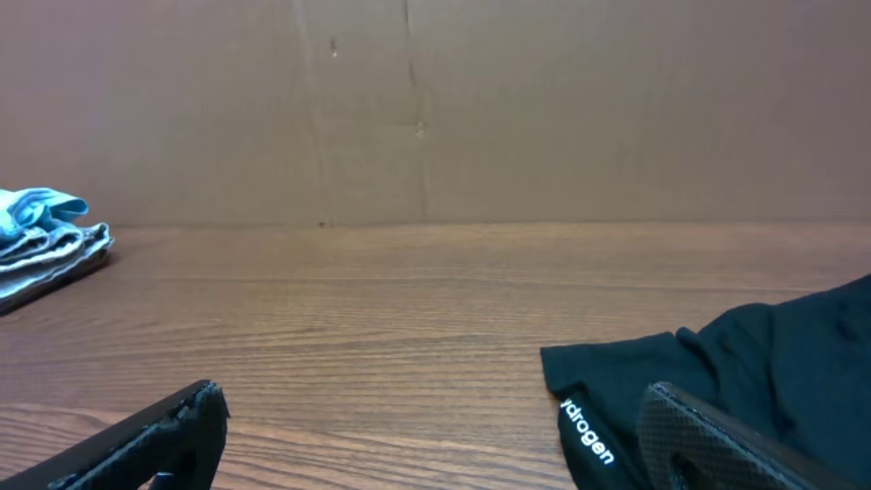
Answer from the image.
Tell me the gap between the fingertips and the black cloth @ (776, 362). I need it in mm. 335 mm
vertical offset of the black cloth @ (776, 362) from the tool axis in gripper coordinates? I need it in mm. 137 mm down
